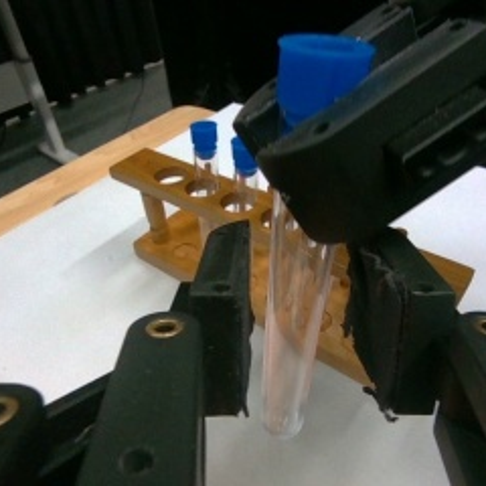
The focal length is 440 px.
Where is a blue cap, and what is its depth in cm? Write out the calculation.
Location: (325, 61)
Edge pixels: (278, 81), (359, 81)
Apparent span = 359 - 278 = 81 px
Real span: about 1.4 cm
Distance from the camera = focal length * real span / apparent span = 440 * 1.4 / 81 = 7.6 cm
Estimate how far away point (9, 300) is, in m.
0.34
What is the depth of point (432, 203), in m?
0.40
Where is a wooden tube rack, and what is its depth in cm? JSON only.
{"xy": [158, 175], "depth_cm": 30.3}
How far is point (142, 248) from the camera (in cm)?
35.2
